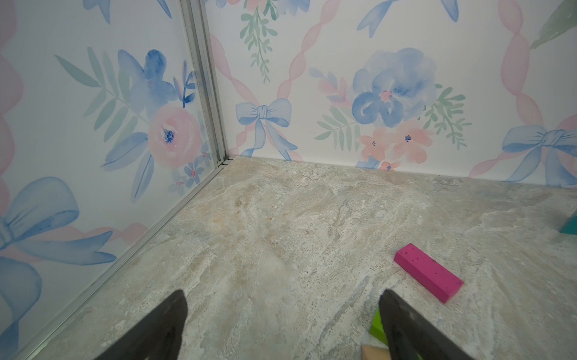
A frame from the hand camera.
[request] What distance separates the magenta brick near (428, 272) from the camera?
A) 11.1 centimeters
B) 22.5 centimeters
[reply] B) 22.5 centimeters
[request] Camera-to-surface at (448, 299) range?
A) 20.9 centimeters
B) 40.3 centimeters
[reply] A) 20.9 centimeters
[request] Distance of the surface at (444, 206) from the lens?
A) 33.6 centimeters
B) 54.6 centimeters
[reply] A) 33.6 centimeters
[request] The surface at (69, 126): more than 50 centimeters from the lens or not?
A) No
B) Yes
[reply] A) No
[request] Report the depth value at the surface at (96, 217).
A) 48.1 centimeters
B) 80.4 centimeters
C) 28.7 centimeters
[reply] C) 28.7 centimeters
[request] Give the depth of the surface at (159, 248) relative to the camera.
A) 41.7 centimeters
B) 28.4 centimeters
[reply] B) 28.4 centimeters
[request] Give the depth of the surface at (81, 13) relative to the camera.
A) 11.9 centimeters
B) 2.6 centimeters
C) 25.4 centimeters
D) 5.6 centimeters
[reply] C) 25.4 centimeters
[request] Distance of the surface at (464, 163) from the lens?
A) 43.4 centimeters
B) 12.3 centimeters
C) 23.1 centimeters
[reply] A) 43.4 centimeters
